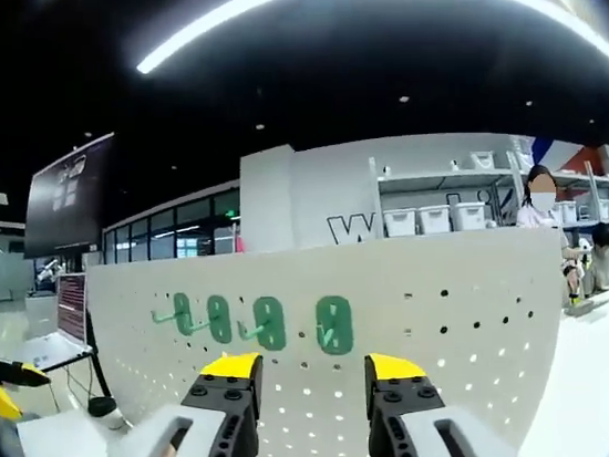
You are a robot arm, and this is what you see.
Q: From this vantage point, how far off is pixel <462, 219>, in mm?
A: 1778
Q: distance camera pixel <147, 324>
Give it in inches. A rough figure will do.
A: 9
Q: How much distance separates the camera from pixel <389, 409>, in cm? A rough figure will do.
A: 6
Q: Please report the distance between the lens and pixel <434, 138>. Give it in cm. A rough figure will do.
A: 245
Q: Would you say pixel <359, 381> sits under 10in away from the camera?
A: Yes
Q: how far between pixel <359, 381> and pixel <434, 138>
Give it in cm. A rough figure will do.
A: 306
